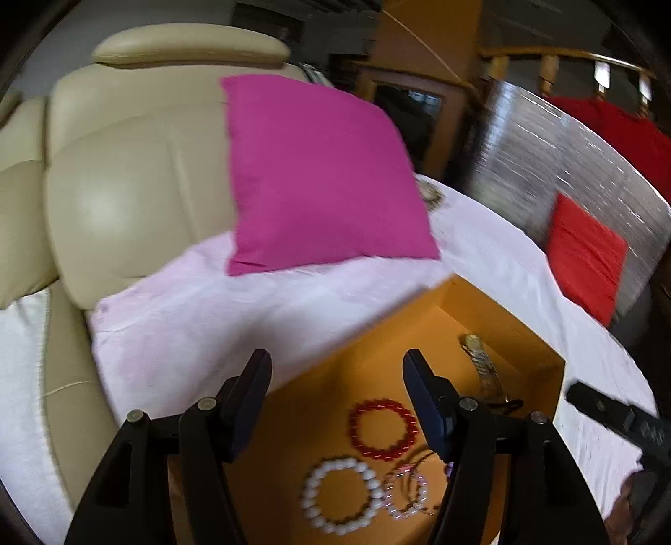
- depth of the surface at x=284, y=439 (cm): 18.3
- distance camera to the surface at x=351, y=125 (cm): 37.8
- the surface at x=162, y=250 to the surface at x=274, y=335 dist (cm): 20.9
- shallower of the surface at x=162, y=250 and the surface at x=516, y=146: surface at x=162, y=250
- range to the surface at x=147, y=111 (cm): 27.5
- the surface at x=284, y=439 → the surface at x=516, y=146 length (cm): 112.5
- measured distance the surface at x=184, y=313 to the surface at x=351, y=125 (cm): 38.7
